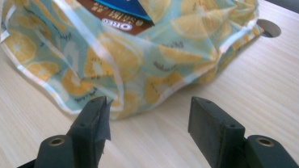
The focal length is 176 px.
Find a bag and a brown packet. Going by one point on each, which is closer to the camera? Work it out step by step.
Bag: at (135, 61), depth ≈ 17.3 cm
Brown packet: at (122, 22), depth ≈ 22.1 cm
Compare the depths: 17.3 < 22.1
Closer to the camera: bag
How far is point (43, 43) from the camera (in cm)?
25.1
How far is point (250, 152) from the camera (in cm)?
6.3
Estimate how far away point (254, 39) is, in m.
0.278
